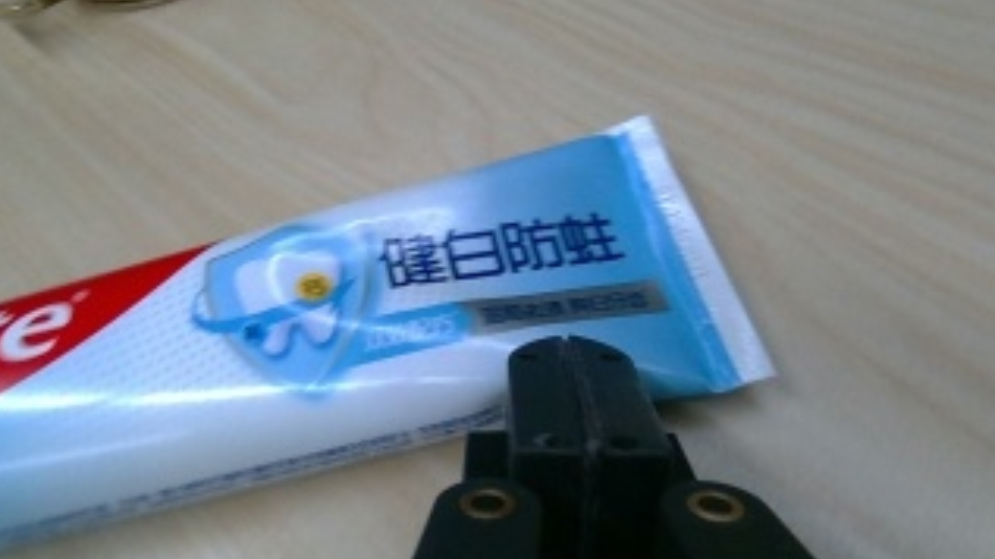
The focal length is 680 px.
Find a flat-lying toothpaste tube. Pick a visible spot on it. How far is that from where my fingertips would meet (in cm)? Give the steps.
Where the fingertips would meet: at (548, 394), depth ≈ 11.2 cm
Flat-lying toothpaste tube: at (287, 350), depth ≈ 11.3 cm
Forward = object depth - fingertip depth = 11.3 - 11.2 = 0.1 cm
Right of the fingertips ≈ -4.3 cm
Down from the fingertips ≈ -0.7 cm
Total distance = √(forward² + right² + down²) = √(0.1² + (-4.3)² + (-0.7)²) = 4.4 cm
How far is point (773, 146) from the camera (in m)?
0.142
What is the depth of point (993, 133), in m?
0.134
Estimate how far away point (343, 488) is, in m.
0.121
